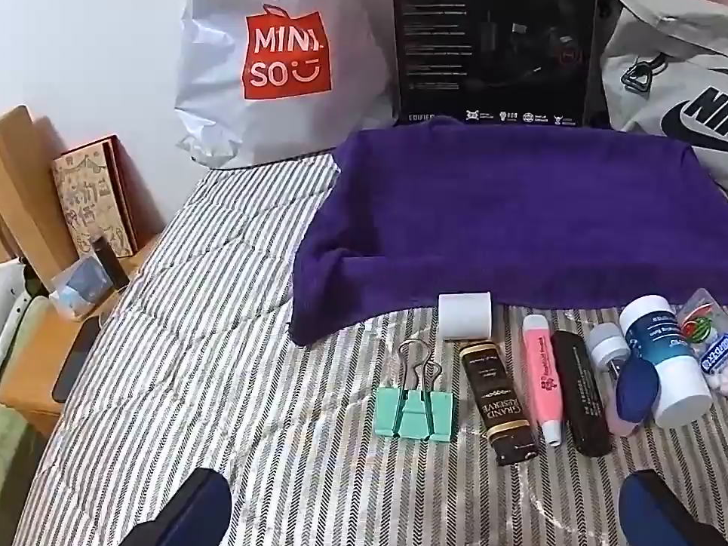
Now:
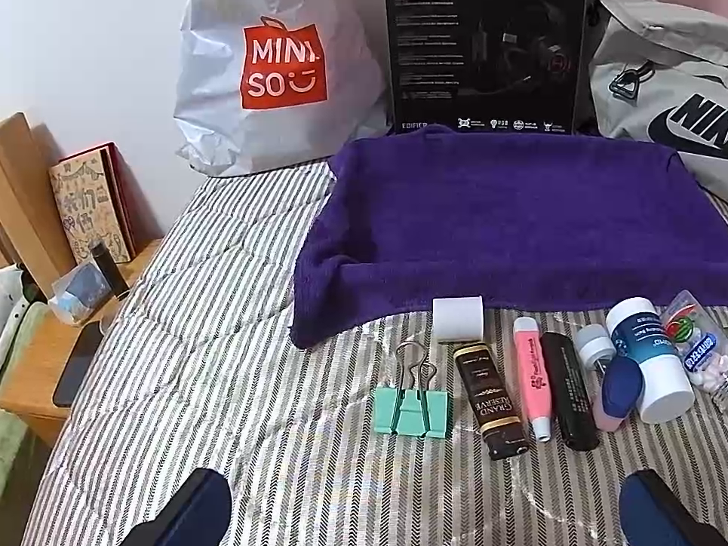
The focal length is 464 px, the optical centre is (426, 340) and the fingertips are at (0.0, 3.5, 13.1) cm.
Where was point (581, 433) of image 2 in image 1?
[593, 438]
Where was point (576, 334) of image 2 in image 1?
[589, 333]
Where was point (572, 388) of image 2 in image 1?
[585, 390]
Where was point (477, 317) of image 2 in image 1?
[484, 314]
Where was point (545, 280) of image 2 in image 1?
[556, 277]
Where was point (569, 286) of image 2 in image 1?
[581, 282]
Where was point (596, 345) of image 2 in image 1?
[609, 345]
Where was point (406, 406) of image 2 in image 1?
[409, 408]
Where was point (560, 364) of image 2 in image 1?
[571, 365]
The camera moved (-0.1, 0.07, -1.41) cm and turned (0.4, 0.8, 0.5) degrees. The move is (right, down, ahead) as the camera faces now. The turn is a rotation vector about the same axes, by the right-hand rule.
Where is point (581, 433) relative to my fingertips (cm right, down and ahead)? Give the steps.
Same point in image 1: (593, 438)
Lens distortion: small
With the camera's turn undone = (593, 438) rotated by (-0.4, -0.8, -0.5) degrees = (587, 439)
Disparity in x = 587 - 581 = 6 px, too small to triangulate
Depth ~ 24.2 cm
Right of the camera ~ 8.5 cm
Down from the camera ~ 5.1 cm
Offset = (right, down, depth) - fingertips = (8.5, 5.1, 24.2) - (0.0, 3.5, 13.1) = (8.5, 1.6, 11.1) cm
Between the fingers? no
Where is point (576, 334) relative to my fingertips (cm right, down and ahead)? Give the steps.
Same point in image 1: (589, 333)
Lens distortion: small
With the camera's turn undone = (589, 333) rotated by (-0.4, -0.8, -0.5) degrees = (582, 335)
Disparity in x = 582 - 576 = 6 px, too small to triangulate
Depth ~ 28.4 cm
Right of the camera ~ 9.5 cm
Down from the camera ~ -0.4 cm
Offset = (right, down, depth) - fingertips = (9.5, -0.4, 28.4) - (0.0, 3.5, 13.1) = (9.5, -3.9, 15.3) cm
Between the fingers? no
